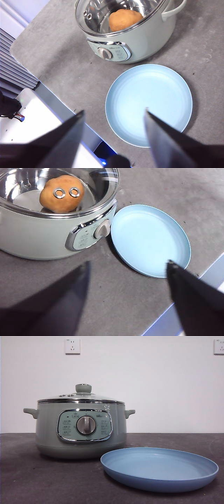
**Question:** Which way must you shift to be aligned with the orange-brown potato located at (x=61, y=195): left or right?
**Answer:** left

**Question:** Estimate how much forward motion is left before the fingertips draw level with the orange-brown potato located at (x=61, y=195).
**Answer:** ~23.9 centimetres

